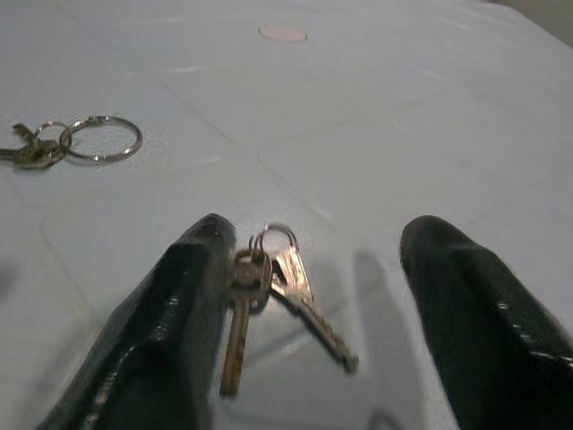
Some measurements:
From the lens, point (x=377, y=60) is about 0.351 metres away.
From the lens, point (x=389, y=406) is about 0.112 metres away.
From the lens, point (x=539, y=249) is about 0.179 metres away.
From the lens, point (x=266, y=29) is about 0.375 metres away.
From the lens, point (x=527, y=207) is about 0.205 metres away.
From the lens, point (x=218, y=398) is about 0.108 metres away.
